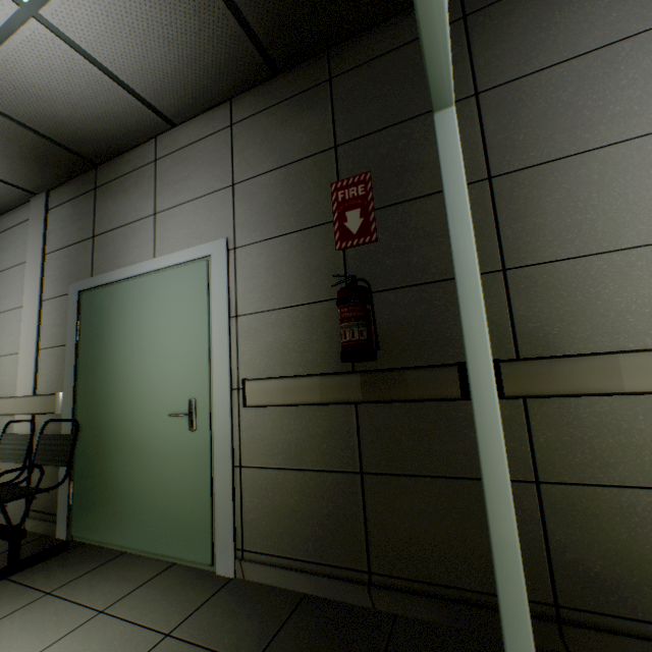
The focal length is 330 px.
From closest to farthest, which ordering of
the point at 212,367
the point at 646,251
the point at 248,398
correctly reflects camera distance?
the point at 646,251 → the point at 248,398 → the point at 212,367

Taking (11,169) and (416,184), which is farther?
(11,169)

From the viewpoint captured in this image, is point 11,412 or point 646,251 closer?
point 646,251

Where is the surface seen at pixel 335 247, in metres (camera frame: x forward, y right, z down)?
(1.98, 0.06, -0.48)

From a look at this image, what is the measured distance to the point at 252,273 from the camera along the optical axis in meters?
2.22

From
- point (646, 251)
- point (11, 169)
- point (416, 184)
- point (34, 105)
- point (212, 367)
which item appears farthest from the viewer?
point (11, 169)

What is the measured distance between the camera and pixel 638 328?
1358 millimetres

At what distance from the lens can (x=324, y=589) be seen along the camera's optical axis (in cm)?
176

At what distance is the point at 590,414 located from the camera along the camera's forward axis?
139cm

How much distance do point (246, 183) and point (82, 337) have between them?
6.66ft

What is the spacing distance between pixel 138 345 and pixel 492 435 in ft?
8.46

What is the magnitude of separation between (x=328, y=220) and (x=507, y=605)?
1870 millimetres

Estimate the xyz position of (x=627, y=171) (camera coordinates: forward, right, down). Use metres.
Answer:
(1.43, 1.32, -0.68)

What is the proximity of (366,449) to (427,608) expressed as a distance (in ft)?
2.47

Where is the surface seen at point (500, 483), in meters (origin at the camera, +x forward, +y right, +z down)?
(0.87, 0.47, 0.42)

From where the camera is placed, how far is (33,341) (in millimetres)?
3205

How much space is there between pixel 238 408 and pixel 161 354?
2.67 feet

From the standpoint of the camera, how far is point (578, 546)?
1360 mm

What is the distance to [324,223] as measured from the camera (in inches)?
80.0

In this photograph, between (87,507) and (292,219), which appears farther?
(87,507)

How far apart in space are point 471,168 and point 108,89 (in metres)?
2.54

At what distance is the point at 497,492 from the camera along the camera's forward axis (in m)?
0.87

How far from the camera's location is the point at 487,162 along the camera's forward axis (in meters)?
1.68
